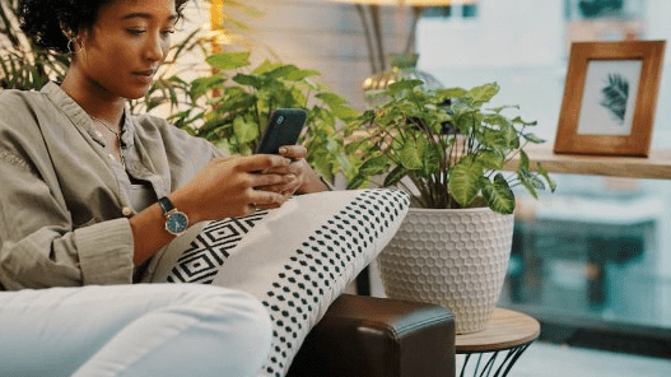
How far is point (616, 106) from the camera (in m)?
2.77
